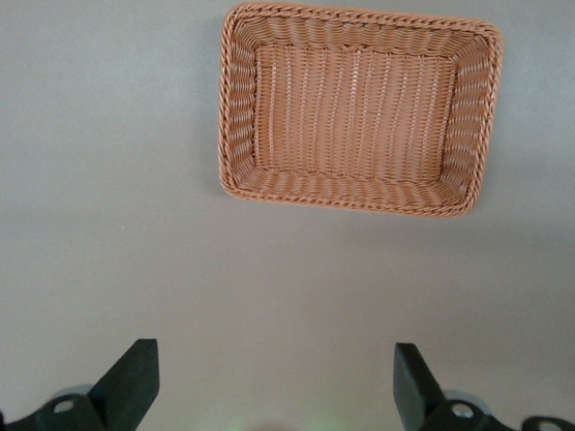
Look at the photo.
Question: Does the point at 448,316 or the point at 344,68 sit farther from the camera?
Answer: point at 448,316

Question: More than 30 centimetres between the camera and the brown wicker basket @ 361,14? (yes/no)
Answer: Yes.

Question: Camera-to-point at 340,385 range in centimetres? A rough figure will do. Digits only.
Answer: 67

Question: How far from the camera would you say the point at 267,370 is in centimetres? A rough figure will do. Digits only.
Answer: 68

